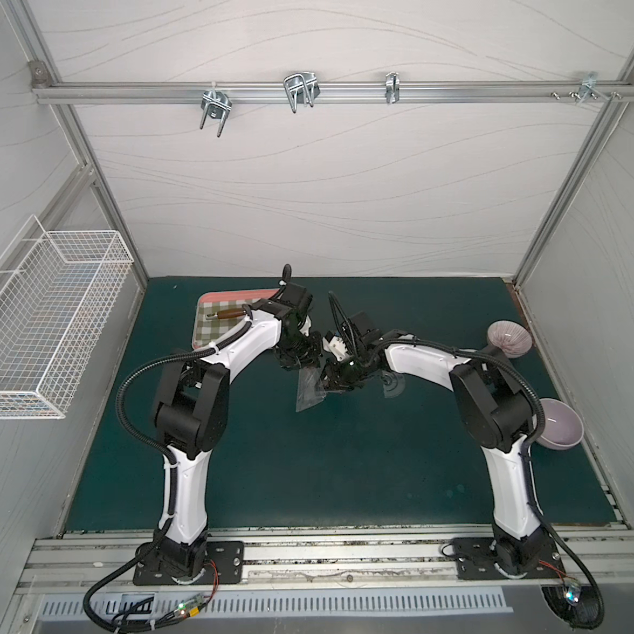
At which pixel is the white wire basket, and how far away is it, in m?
(20, 343), 0.693 m
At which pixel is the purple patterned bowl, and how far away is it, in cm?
(513, 340), 106.5 cm
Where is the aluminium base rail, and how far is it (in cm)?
(78, 563), 75.9 cm
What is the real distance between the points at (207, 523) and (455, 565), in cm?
47.6
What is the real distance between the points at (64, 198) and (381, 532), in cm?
97.7
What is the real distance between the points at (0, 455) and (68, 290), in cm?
31.3
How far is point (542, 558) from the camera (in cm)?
74.3
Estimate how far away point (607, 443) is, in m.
0.917
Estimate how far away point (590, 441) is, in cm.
96.4
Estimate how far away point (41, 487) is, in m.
0.792
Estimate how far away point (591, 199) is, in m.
0.964
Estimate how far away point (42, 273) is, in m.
0.758
